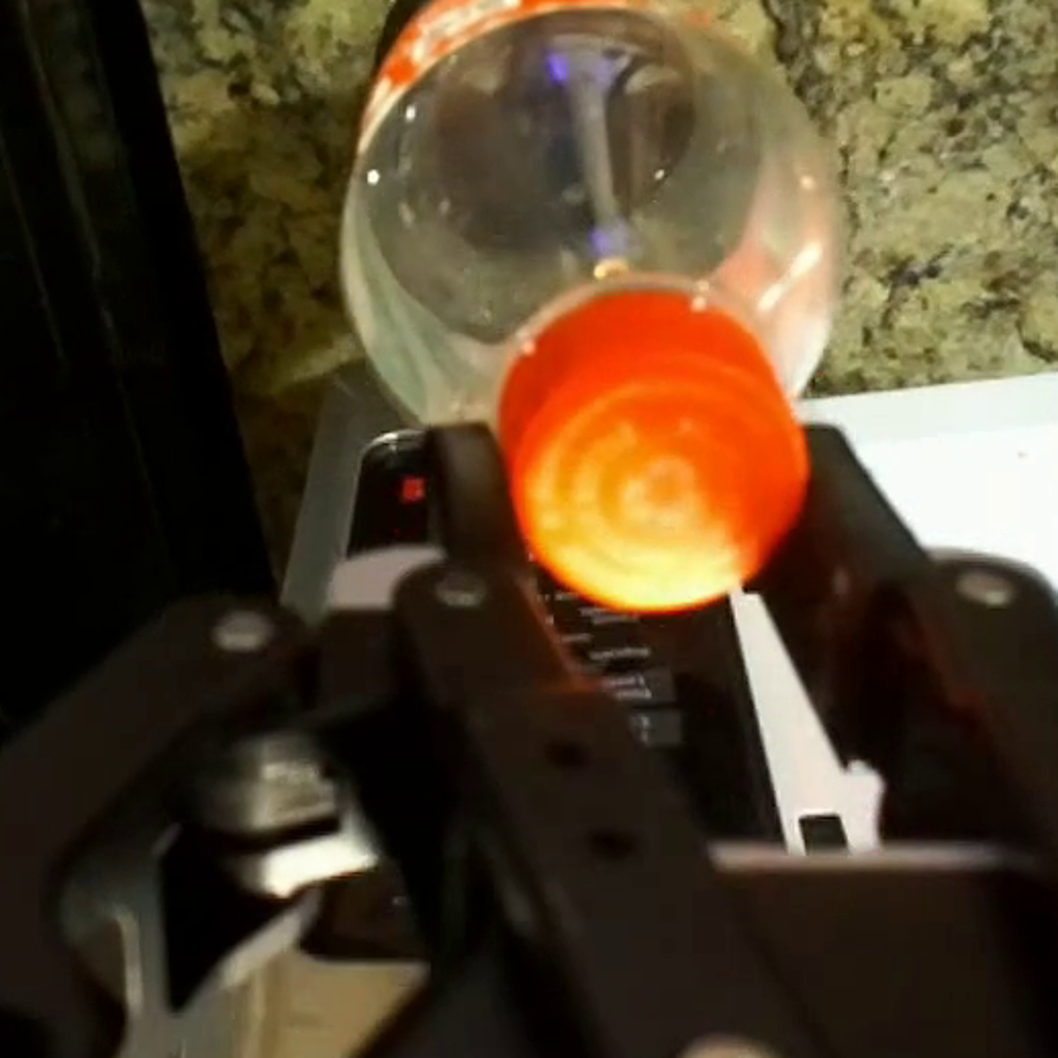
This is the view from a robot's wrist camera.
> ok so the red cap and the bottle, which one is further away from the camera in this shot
bottle
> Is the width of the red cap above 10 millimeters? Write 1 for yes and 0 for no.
1
